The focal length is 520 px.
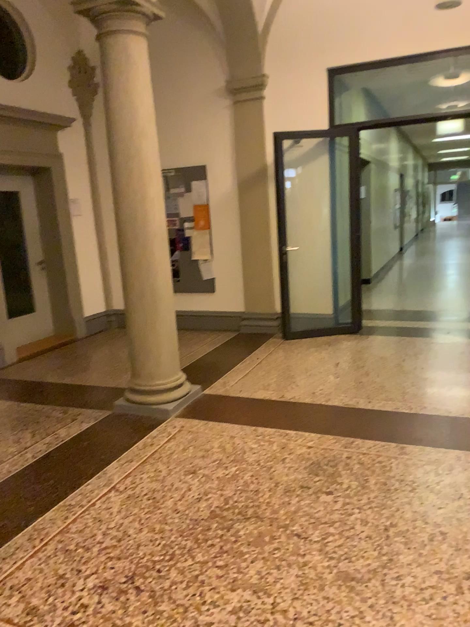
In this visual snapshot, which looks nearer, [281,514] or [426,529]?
[426,529]

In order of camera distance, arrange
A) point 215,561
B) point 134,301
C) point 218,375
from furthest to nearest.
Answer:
point 218,375
point 134,301
point 215,561

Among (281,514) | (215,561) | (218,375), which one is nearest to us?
(215,561)

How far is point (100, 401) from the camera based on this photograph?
14.4 ft

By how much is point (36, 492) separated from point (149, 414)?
3.74ft

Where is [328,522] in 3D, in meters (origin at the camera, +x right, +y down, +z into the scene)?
(0.45, 1.03, 2.49)

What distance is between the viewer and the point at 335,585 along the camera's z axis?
6.80ft

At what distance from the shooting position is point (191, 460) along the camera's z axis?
3.20m

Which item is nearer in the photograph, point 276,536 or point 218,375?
point 276,536

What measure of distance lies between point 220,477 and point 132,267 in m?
1.72

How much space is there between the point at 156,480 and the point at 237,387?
1.55 metres

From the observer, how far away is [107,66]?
3727 mm

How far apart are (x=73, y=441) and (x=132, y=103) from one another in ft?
7.93

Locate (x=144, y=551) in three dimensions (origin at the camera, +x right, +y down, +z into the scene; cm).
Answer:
(-41, 111, 236)

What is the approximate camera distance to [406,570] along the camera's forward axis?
2137 mm

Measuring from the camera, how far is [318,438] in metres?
3.42

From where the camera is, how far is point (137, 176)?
3.76 m

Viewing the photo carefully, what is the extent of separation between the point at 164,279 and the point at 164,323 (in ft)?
1.14

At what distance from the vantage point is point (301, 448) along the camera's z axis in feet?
10.8

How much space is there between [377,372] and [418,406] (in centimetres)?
80

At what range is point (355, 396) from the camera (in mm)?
4105

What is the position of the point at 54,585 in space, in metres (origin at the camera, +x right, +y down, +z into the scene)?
(-0.75, 1.16, 2.17)
